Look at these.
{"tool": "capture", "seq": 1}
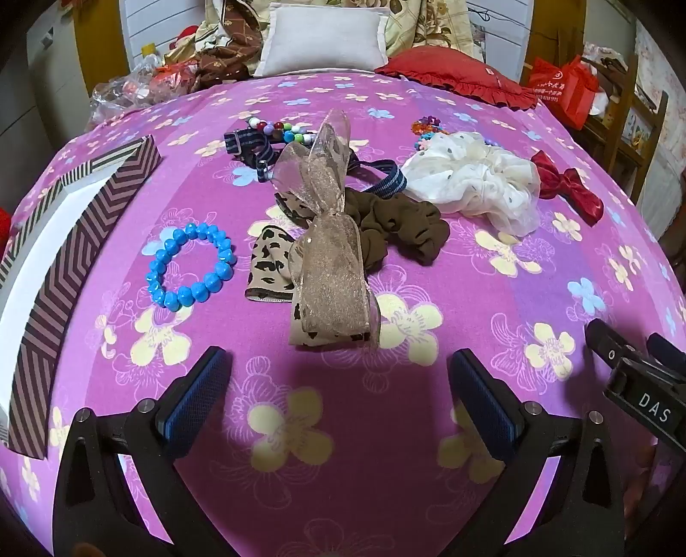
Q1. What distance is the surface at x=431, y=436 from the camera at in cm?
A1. 9

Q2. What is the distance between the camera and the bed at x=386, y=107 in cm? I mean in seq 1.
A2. 31

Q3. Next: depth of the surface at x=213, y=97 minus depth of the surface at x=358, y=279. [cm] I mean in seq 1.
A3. 31

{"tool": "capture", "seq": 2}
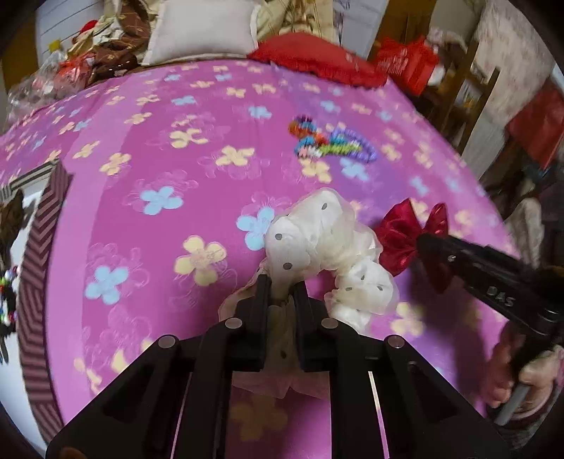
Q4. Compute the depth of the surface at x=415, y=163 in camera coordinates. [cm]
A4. 30

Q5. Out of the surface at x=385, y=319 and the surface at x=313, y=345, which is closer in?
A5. surface at x=313, y=345

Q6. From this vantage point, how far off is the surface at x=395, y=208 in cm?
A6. 17

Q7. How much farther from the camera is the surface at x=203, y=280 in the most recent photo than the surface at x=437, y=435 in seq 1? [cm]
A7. 6

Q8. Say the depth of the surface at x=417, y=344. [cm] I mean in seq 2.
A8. 15

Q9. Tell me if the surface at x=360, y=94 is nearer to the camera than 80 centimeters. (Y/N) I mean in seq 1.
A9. Y

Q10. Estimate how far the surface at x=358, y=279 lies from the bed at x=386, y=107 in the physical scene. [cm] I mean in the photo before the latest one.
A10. 32

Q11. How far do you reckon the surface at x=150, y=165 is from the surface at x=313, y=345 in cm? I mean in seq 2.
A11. 23

